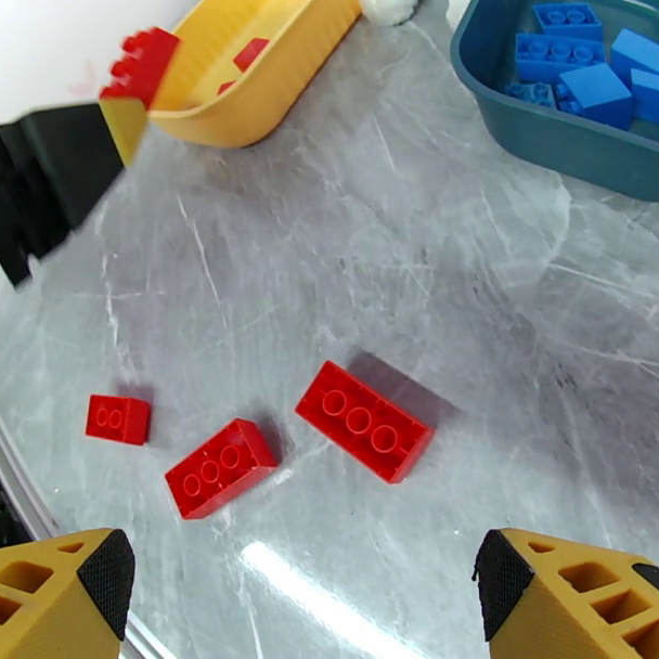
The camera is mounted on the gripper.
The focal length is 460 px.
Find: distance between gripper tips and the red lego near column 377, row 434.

12.6 centimetres

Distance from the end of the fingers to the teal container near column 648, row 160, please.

21.3 centimetres

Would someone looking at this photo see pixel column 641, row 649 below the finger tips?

yes

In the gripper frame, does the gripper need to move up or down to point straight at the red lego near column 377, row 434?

down

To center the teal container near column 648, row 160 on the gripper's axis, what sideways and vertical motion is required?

right: 15.9 centimetres, then up: 8.6 centimetres

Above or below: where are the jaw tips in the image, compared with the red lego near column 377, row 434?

below

